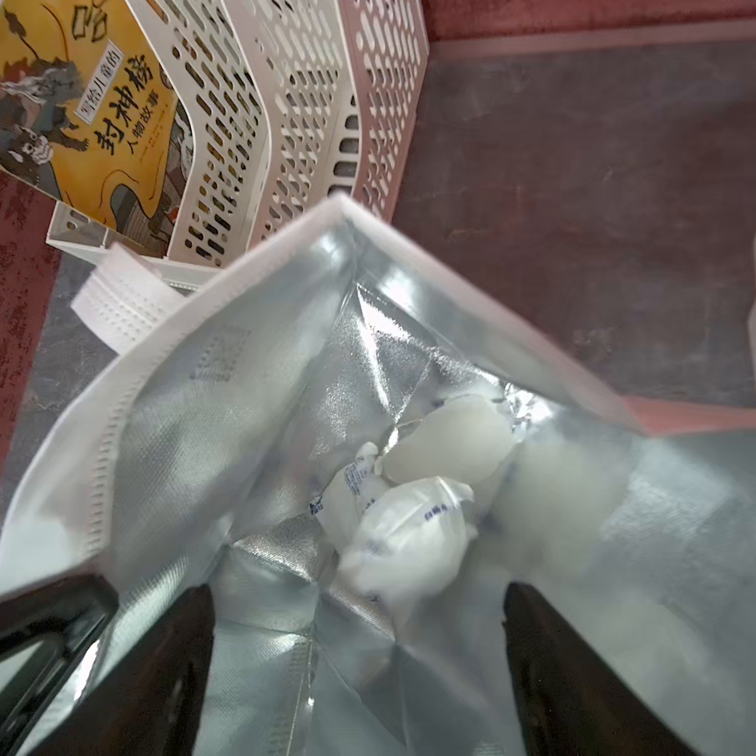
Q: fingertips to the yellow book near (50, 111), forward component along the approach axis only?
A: 275 millimetres
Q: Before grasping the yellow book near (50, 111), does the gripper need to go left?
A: Yes
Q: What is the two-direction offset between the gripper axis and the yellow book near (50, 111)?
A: 214 millimetres to the left, 107 millimetres up
